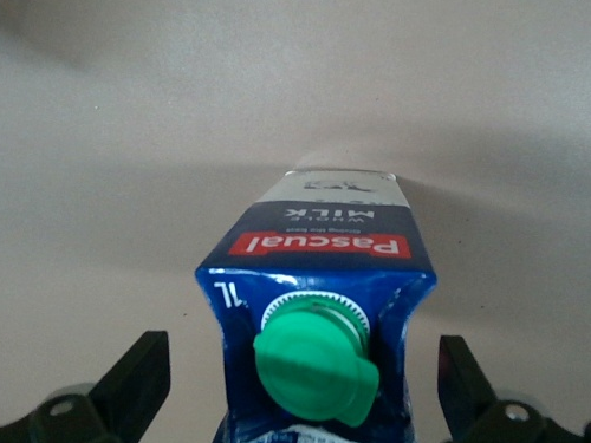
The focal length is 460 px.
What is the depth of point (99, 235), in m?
0.333
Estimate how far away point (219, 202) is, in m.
0.324
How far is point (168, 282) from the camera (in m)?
0.337
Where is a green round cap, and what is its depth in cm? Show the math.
Position in the image: (312, 357)
Edge pixels: (309, 419), (325, 298)
Apparent size = √((325 - 309)² + (419 - 298)²) = 122 px
True size ≈ 3.3 cm
Depth = focal length · true size / apparent size = 460 · 3.3 / 122 = 12.4 cm
